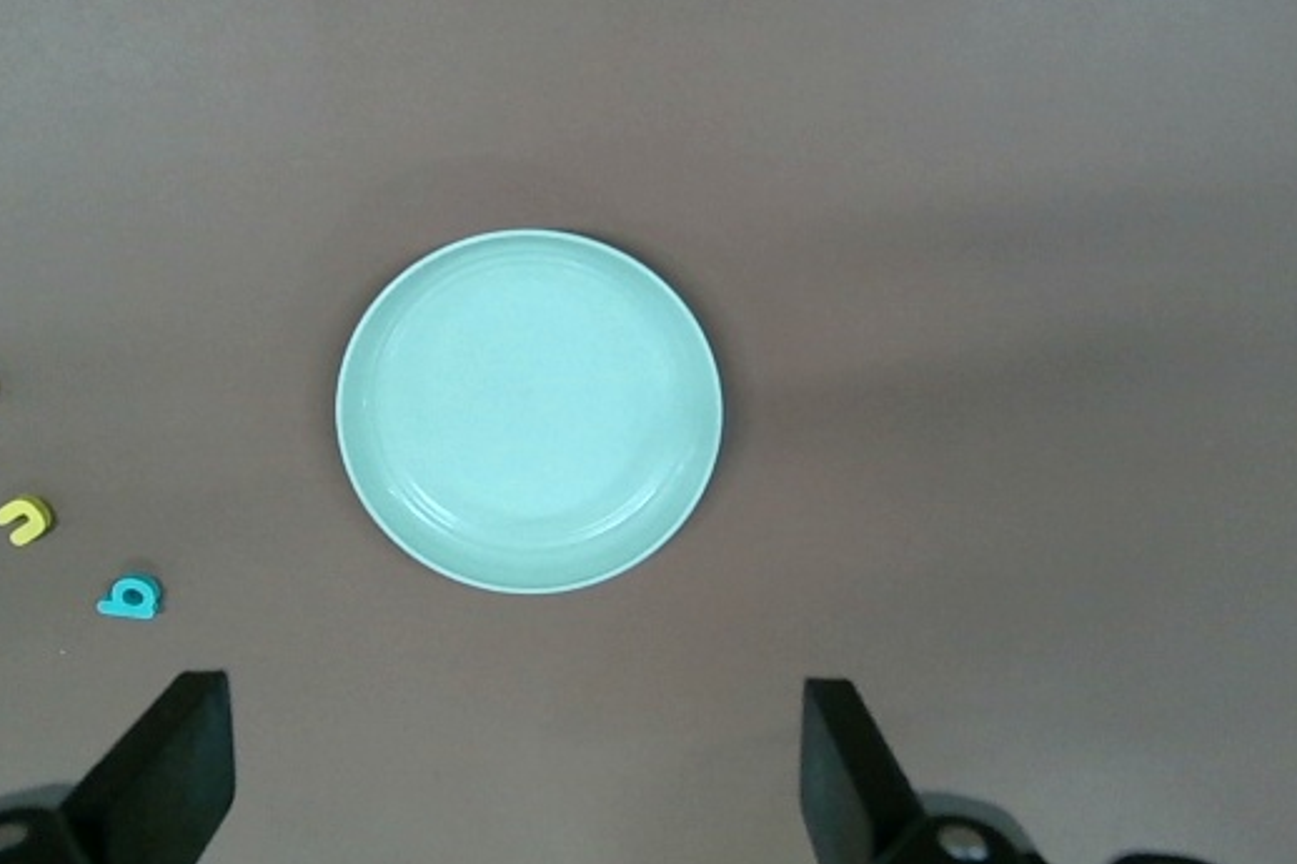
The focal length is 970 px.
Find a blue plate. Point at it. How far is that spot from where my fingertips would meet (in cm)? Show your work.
Where the fingertips would meet: pixel (525, 699), depth ≈ 16.4 cm
Blue plate: pixel (529, 391), depth ≈ 51.9 cm
Ahead = object depth − fingertip depth = 51.9 − 16.4 = 35.5 cm
Right of the fingertips ≈ -2.1 cm
Down from the fingertips ≈ -3.6 cm
Total distance = √(ahead² + right² + down²) = √(35.5² + (-2.1)² + (-3.6)²) = 35.7 cm
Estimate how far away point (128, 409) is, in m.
0.520
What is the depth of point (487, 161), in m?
0.489
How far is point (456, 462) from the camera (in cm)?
52.8
